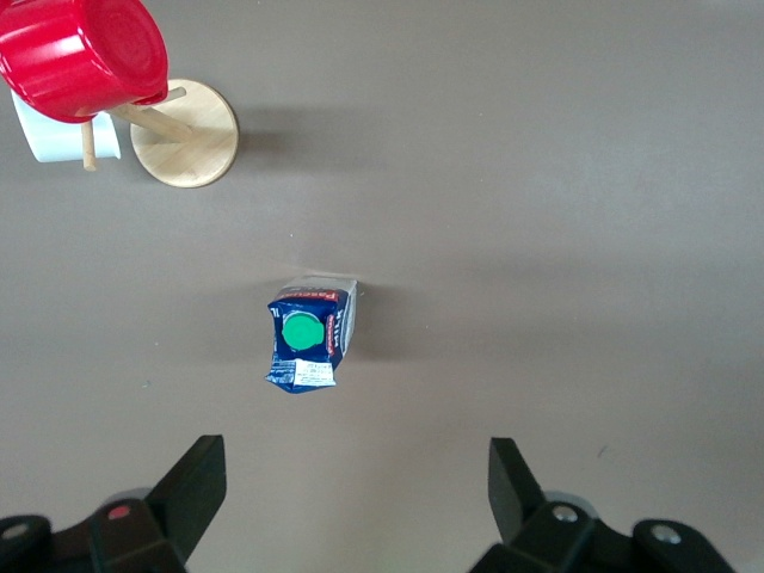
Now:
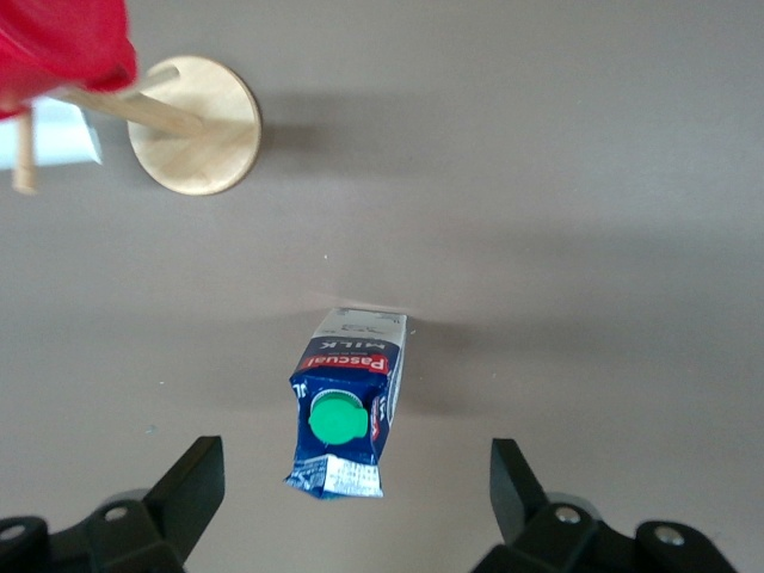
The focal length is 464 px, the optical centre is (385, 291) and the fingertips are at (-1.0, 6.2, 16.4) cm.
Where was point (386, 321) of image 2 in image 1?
[340, 282]
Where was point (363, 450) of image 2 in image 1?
[321, 353]
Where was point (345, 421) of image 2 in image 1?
[308, 332]
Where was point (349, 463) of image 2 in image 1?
[311, 364]
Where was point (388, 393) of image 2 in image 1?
[341, 327]
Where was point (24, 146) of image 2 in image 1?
[89, 140]
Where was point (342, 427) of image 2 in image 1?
[305, 337]
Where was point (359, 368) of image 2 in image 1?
[317, 298]
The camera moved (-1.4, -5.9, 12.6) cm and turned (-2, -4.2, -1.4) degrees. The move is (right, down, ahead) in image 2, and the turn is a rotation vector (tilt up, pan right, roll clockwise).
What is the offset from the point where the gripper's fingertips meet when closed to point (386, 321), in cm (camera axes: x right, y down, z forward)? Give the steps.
Match in image 1: (340, 282)
Lens distortion: small
With the camera's turn undone = (340, 282) rotated by (2, 4.2, 1.4) degrees = (375, 265)
Shift in y = 265 - 321 = -56 px
Pixels from centre = 265 - 291 = -26 px
Depth = (focal length * move down - pixels from centre * move ahead) / shift = (464 * (-5.9) - (-26) * 12.6) / (-56) = (-2737.6 - (-327.6)) / (-56) = -2410 / (-56) = 43.0 cm
Right of the camera = (x - centre x) * depth / focal length = (386 - 385) * 43.0 / 464 = 0.1 cm
Down from the camera = (y - centre y) * depth / focal length = (321 - 291) * 43.0 / 464 = 2.8 cm
From the fingertips = (right, down, depth) - fingertips = (0.1, 2.8, 43.0) - (-1.0, 6.2, 16.4) = (1.1, -3.4, 26.6) cm
Between the fingers? no
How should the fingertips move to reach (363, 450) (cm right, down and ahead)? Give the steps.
Match in image 1: (321, 353)
Lens distortion: small
With the camera's turn undone = (321, 353) rotated by (2, 4.2, 1.4) degrees = (354, 335)
Shift in y = 335 - 450 = -115 px
Pixels from centre = 335 - 291 = 44 px
Depth = (focal length * move down - pixels from centre * move ahead) / shift = (464 * (-5.9) - 44 * 12.6) / (-115) = (-2737.6 - 554.4) / (-115) = -3292 / (-115) = 28.6 cm
Right of the camera = (x - centre x) * depth / focal length = (363 - 385) * 28.6 / 464 = -1.4 cm
Down from the camera = (y - centre y) * depth / focal length = (450 - 291) * 28.6 / 464 = 9.8 cm
From the fingertips = (right, down, depth) - fingertips = (-1.4, 9.8, 28.6) - (-1.0, 6.2, 16.4) = (-0.4, 3.6, 12.2) cm
Between the fingers? no
